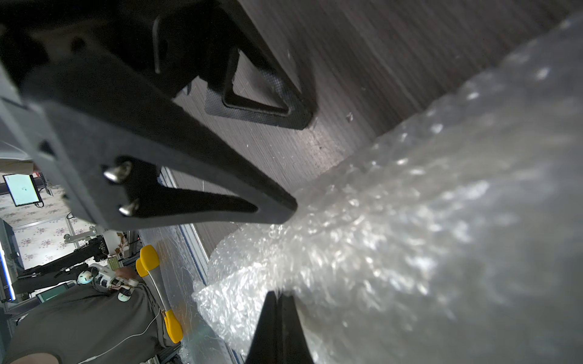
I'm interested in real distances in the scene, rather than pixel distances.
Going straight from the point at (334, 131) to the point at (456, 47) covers 6 cm.
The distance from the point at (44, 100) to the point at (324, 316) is 11 cm.
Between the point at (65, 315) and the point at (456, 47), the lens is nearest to the point at (456, 47).
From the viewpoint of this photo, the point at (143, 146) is 6 cm away.
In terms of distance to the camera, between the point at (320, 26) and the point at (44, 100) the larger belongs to the point at (320, 26).
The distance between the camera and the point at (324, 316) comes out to 9 cm.
